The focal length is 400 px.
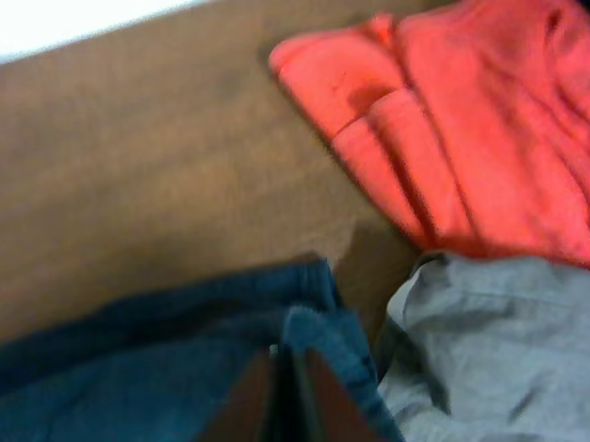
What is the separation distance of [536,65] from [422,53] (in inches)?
2.89

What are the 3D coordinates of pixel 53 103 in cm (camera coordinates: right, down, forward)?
(-15.3, -7.4, 24.7)

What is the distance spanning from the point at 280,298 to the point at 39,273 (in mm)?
137

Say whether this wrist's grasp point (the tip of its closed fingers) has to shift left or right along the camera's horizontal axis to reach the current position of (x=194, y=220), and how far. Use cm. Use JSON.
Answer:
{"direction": "left", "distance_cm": 5.8}

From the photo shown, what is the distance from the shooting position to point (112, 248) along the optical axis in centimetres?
22.9

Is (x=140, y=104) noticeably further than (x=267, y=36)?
No

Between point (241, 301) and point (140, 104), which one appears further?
point (140, 104)

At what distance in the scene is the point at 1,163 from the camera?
0.768 ft

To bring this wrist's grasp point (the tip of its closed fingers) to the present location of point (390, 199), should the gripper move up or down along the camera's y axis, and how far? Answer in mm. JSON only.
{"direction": "up", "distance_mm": 48}

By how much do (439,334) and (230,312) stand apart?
107mm

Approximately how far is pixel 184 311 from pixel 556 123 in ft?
0.831

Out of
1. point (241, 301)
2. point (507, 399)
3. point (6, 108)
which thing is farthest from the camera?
point (6, 108)

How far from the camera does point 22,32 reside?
0.242m

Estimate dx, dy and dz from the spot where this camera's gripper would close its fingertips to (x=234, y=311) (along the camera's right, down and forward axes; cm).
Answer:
(-3.1, 1.5, 12.3)

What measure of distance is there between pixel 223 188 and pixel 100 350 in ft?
0.370

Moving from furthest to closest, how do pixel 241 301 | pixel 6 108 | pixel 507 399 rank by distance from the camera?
pixel 6 108 → pixel 241 301 → pixel 507 399

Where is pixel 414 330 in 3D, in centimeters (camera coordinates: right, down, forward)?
(5.7, 5.3, 19.2)

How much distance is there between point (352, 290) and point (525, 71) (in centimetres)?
17.8

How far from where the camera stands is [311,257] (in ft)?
0.786

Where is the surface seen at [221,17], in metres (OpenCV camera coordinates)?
(-0.051, -0.142, 0.276)

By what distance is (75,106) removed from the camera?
0.814 ft

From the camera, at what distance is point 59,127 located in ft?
0.799

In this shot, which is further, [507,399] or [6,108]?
[6,108]

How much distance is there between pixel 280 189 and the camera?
248mm

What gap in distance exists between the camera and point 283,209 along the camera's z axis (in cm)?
24.5

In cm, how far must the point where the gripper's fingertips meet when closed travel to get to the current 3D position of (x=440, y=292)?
12.6

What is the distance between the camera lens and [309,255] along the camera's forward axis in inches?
9.43
